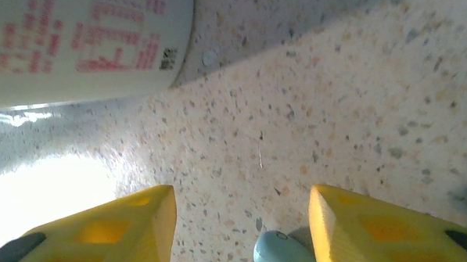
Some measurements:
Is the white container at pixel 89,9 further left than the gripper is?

yes

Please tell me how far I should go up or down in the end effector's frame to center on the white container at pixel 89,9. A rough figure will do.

up 2 inches

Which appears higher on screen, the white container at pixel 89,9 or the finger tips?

the white container at pixel 89,9

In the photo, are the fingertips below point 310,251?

no

